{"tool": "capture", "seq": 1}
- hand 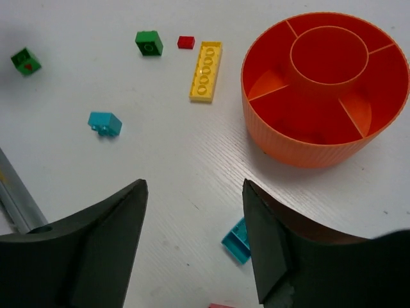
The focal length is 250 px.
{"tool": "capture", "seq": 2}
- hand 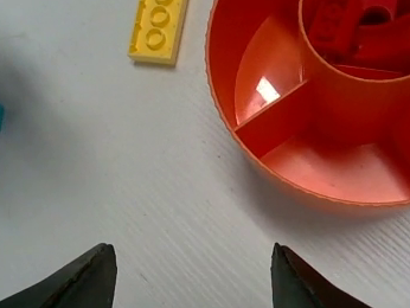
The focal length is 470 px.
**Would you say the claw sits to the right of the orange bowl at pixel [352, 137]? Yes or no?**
No.

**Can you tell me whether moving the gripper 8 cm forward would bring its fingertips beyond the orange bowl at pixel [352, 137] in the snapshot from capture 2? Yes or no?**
No.

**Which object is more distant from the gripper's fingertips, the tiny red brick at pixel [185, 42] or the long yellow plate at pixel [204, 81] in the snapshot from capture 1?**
The tiny red brick.

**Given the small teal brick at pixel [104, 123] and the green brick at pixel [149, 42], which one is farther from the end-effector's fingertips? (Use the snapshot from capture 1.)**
The green brick.

